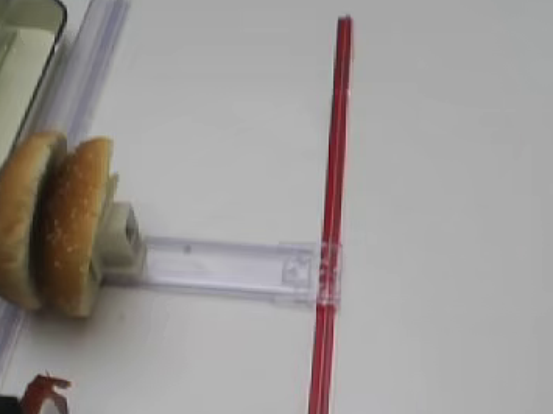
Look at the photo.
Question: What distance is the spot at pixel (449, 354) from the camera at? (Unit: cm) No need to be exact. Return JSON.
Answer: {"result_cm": 39}

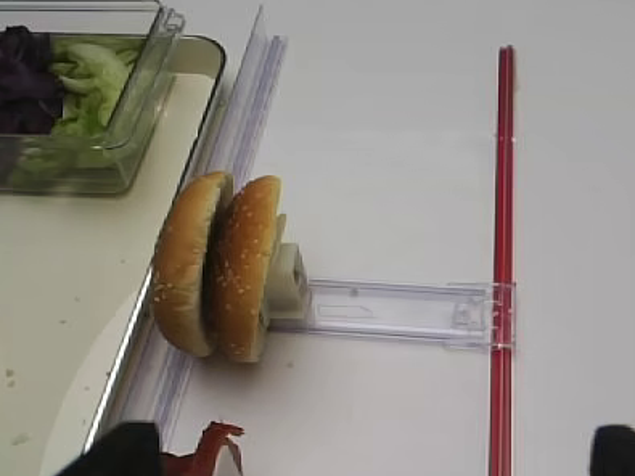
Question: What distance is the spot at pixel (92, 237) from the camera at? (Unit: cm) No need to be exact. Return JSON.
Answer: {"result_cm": 47}

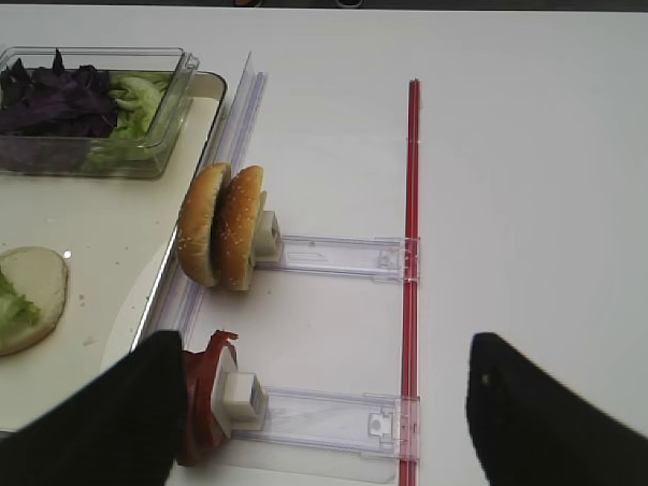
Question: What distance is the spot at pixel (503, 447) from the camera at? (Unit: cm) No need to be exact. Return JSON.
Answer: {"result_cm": 10}

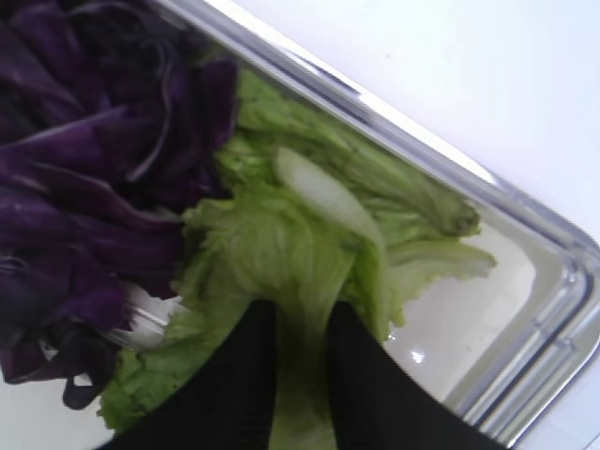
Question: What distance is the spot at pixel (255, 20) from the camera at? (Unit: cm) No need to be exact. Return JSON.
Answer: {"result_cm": 13}

